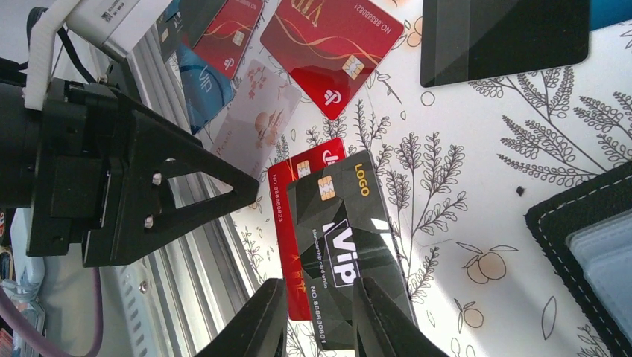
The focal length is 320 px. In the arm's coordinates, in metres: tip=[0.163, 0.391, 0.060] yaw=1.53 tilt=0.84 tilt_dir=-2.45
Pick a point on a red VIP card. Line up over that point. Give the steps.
Red VIP card: pixel (328, 37)
Where the gripper would land: (397, 274)
Gap right in the image ≈ -0.031 m
Gap up in the image ≈ 0.118 m
Image right, in the arm's axes = (cos(yaw), sin(yaw)) = (cos(1.53), sin(1.53)) = (0.041, 0.999)
Image up, in the arm's axes = (-sin(yaw), cos(yaw)) = (-0.999, 0.041)
Move = gap right × image right + gap up × image up = -0.031 × (0.041, 0.999) + 0.118 × (-0.999, 0.041) = (-0.119, -0.026) m
New position = tip + move = (0.163, 0.391) + (-0.119, -0.026) = (0.044, 0.365) m
Length of the move = √((-0.119)² + (-0.026)²) = 0.122 m
Lined up already (within 0.02 m)? 0.122 ≥ 0.02, so no
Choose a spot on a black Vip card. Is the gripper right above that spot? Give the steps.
Black Vip card: pixel (345, 245)
Where the gripper would land: (397, 274)
Gap right in the image ≈ -0.025 m
Gap up in the image ≈ 0.011 m
Image right, in the arm's axes = (cos(yaw), sin(yaw)) = (cos(1.53), sin(1.53)) = (0.041, 0.999)
Image up, in the arm's axes = (-sin(yaw), cos(yaw)) = (-0.999, 0.041)
Move = gap right × image right + gap up × image up = -0.025 × (0.041, 0.999) + 0.011 × (-0.999, 0.041) = (-0.012, -0.025) m
New position = tip + move = (0.163, 0.391) + (-0.012, -0.025) = (0.151, 0.366) m
Length of the move = √((-0.012)² + (-0.025)²) = 0.028 m
Lined up (within 0.02 m)? 0.028 ≥ 0.02, so no
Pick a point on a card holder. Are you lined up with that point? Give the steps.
Card holder: pixel (593, 204)
Where the gripper would land: (397, 274)
Gap right in the image ≈ 0.066 m
Gap up in the image ≈ 0.026 m
Image right, in the arm's axes = (cos(yaw), sin(yaw)) = (cos(1.53), sin(1.53)) = (0.041, 0.999)
Image up, in the arm's axes = (-sin(yaw), cos(yaw)) = (-0.999, 0.041)
Move = gap right × image right + gap up × image up = 0.066 × (0.041, 0.999) + 0.026 × (-0.999, 0.041) = (-0.023, 0.067) m
New position = tip + move = (0.163, 0.391) + (-0.023, 0.067) = (0.140, 0.458) m
Length of the move = √((-0.023)² + 0.067²) = 0.071 m
Lined up (within 0.02 m)? 0.071 ≥ 0.02, so no
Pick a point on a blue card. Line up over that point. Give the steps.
Blue card: pixel (207, 88)
Where the gripper would land: (397, 274)
Gap right in the image ≈ -0.141 m
Gap up in the image ≈ 0.121 m
Image right, in the arm's axes = (cos(yaw), sin(yaw)) = (cos(1.53), sin(1.53)) = (0.041, 0.999)
Image up, in the arm's axes = (-sin(yaw), cos(yaw)) = (-0.999, 0.041)
Move = gap right × image right + gap up × image up = -0.141 × (0.041, 0.999) + 0.121 × (-0.999, 0.041) = (-0.127, -0.136) m
New position = tip + move = (0.163, 0.391) + (-0.127, -0.136) = (0.036, 0.255) m
Length of the move = √((-0.127)² + (-0.136)²) = 0.186 m
Lined up already (within 0.02 m)? 0.186 ≥ 0.02, so no
